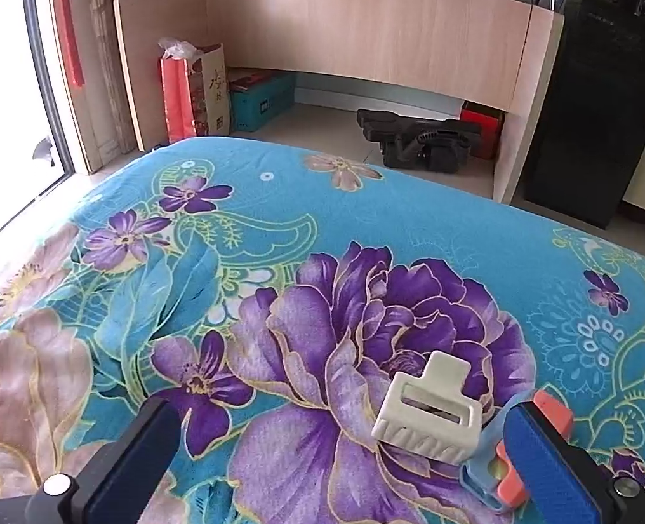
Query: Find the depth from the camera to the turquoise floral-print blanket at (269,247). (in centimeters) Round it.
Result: 29
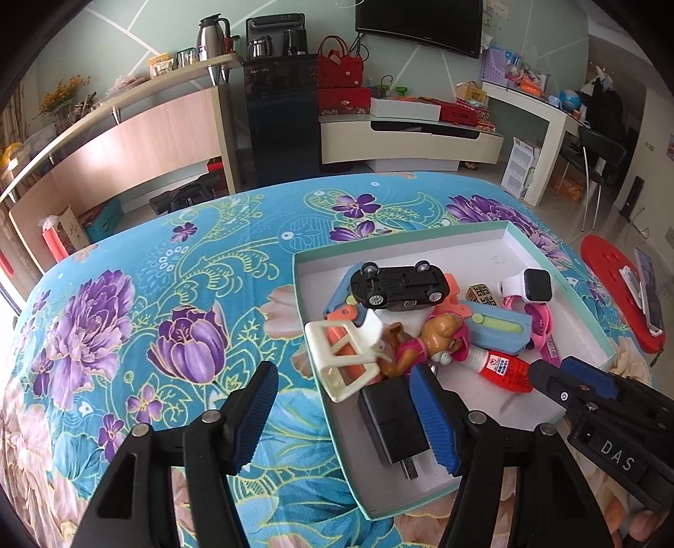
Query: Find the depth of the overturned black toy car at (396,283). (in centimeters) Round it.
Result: 19
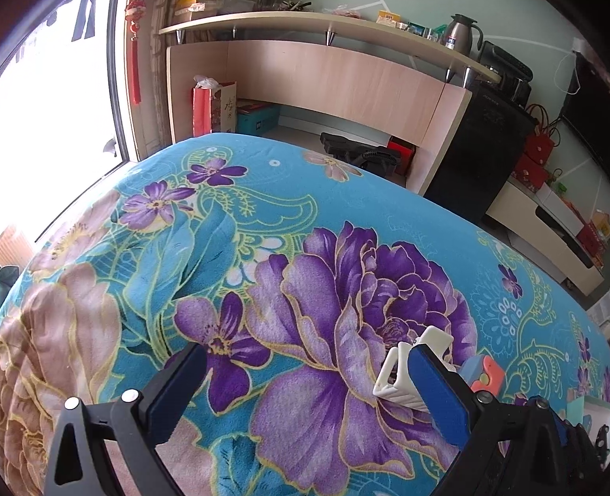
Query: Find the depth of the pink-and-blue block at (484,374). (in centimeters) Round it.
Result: 12
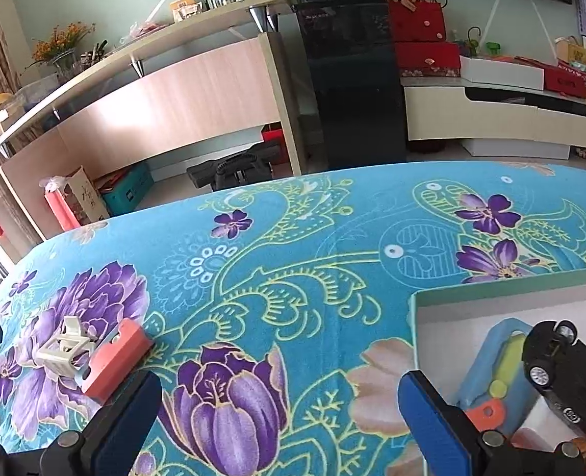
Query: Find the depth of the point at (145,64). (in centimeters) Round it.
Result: 128
